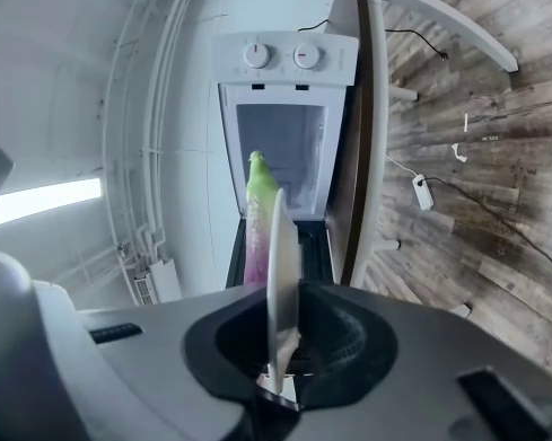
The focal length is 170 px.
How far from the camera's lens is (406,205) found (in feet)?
3.37

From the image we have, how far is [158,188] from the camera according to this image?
7.233ft

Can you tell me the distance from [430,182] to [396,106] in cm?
70.0

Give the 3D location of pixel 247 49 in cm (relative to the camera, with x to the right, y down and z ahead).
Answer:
(-4.7, -23.6, 16.8)

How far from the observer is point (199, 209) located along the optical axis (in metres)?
2.66

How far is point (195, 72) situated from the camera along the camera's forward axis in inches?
76.21

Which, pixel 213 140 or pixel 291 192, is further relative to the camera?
pixel 213 140

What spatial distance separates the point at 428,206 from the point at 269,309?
1.15 meters

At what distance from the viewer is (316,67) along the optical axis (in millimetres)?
190

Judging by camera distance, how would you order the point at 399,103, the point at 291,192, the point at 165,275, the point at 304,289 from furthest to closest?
the point at 165,275 > the point at 399,103 > the point at 291,192 > the point at 304,289

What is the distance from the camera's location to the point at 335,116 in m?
0.27

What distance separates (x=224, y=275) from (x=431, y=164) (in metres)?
3.26

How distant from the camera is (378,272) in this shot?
1.47 metres

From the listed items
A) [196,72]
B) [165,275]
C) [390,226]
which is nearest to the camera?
[390,226]

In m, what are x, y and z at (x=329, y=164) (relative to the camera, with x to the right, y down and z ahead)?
(0.115, -0.122, 0.344)

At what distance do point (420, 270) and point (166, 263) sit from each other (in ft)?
10.78

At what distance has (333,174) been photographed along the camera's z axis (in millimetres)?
393

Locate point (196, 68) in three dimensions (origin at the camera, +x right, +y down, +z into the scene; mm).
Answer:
(-1304, -2277, 1908)

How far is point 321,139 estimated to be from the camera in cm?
32.9

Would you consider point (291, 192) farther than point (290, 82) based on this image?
Yes

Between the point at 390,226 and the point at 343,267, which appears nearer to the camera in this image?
the point at 343,267

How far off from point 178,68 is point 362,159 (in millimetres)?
3304

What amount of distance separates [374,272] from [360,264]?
152.1cm
